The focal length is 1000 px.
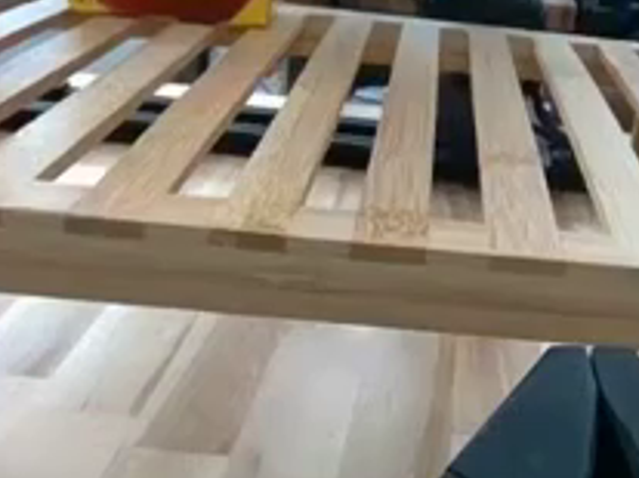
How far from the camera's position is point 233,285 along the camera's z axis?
200mm

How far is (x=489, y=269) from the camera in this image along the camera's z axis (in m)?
0.193

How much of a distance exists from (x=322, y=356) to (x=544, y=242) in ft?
1.009

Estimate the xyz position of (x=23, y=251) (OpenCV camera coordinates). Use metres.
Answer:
(-0.055, 0.002, 0.205)

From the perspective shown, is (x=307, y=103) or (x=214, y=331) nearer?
(x=307, y=103)

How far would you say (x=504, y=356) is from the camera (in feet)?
1.646

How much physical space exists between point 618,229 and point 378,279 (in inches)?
2.10

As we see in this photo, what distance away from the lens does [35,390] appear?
46.4cm

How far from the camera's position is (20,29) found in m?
0.336

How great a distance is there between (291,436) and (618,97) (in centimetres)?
19.8

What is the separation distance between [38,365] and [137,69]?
22.1 centimetres

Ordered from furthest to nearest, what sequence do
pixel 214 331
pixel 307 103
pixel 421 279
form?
pixel 214 331
pixel 307 103
pixel 421 279

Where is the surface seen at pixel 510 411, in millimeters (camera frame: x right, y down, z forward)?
(16, 15, 84)

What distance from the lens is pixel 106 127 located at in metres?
0.255

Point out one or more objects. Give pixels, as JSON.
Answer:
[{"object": "shelf", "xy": [288, 121]}]

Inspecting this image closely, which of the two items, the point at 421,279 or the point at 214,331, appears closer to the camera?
the point at 421,279

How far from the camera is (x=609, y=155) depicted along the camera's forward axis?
0.254 meters

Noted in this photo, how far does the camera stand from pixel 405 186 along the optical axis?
224 mm
